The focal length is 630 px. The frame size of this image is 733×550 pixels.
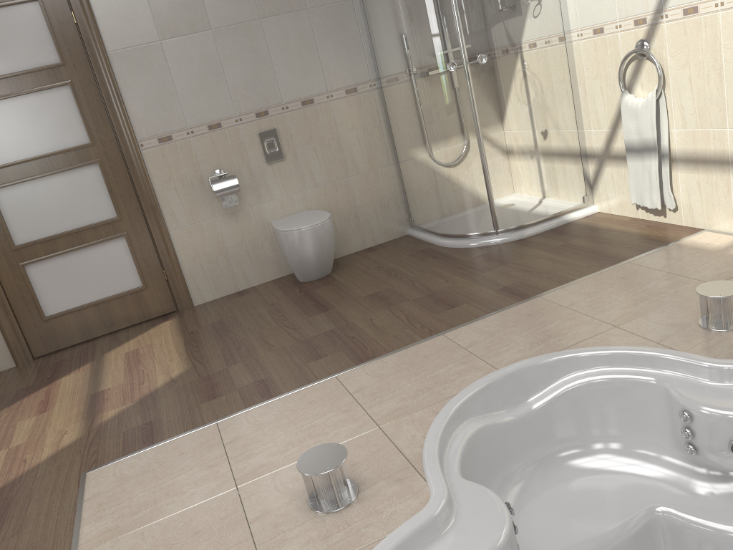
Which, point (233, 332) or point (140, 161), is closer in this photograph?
point (233, 332)

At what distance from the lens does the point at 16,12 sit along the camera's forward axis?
342 centimetres

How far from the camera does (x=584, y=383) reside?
7.32ft

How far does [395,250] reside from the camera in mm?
4161

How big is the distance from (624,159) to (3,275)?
3581 millimetres

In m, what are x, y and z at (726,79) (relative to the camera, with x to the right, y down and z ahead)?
(1.58, -0.86, 2.79)

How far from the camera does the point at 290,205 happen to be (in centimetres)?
413

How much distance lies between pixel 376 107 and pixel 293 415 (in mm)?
2469

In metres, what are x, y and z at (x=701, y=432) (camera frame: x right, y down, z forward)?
(1.02, 0.48, 1.93)

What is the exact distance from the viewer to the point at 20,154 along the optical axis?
3.57 m

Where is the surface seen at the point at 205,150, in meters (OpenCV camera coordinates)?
(-0.98, -0.76, 3.88)

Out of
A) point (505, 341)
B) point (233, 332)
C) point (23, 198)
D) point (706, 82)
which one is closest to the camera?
point (505, 341)

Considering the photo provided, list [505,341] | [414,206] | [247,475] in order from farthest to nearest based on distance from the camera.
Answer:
[414,206] > [505,341] > [247,475]

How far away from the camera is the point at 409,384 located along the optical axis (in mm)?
2382

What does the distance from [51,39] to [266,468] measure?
2784 mm

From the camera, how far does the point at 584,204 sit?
12.7 feet

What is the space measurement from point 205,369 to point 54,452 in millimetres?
714

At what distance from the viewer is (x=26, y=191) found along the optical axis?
11.9 feet

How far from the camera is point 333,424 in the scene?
224cm

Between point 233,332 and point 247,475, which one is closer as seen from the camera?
point 247,475

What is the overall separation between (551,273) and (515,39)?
1342 mm

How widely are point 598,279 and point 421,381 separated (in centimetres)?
106
